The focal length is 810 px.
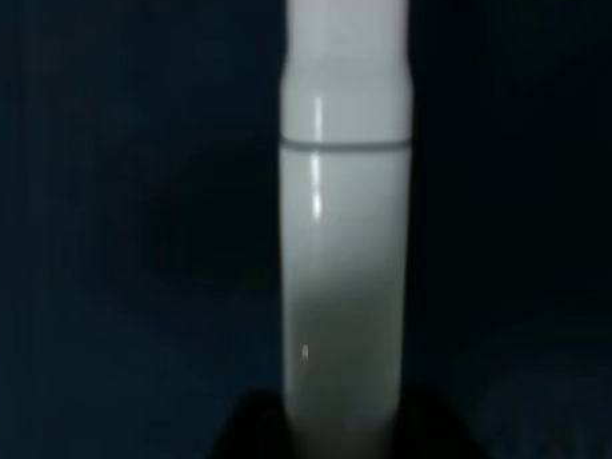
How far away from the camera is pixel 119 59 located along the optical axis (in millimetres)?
160

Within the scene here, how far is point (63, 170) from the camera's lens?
167 millimetres

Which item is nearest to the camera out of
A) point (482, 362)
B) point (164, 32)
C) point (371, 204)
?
point (371, 204)

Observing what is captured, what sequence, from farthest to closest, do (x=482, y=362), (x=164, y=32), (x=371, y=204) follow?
1. (x=482, y=362)
2. (x=164, y=32)
3. (x=371, y=204)

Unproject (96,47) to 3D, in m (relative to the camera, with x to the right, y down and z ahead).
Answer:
(-0.041, -0.035, 0.159)

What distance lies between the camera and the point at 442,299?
0.175m

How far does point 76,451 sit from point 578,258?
12.2cm

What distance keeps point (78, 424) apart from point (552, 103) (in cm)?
12.6

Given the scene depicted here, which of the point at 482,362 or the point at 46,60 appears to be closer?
the point at 46,60

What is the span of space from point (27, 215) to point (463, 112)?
3.63 inches

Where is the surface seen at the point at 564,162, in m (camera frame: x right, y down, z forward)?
(0.053, -0.014, 0.167)

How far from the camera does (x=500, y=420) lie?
0.615 feet

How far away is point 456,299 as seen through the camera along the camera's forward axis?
0.175 metres

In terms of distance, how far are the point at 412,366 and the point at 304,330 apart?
0.077 m

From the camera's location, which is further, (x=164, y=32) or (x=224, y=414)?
(x=224, y=414)

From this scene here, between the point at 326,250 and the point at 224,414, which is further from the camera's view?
the point at 224,414

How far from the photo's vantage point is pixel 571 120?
16.4 centimetres

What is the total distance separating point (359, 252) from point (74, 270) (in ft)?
0.292

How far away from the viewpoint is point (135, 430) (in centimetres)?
18.8

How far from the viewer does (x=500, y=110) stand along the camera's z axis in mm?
163

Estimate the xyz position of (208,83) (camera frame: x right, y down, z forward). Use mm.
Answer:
(-19, -29, 161)

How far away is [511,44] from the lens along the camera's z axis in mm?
159
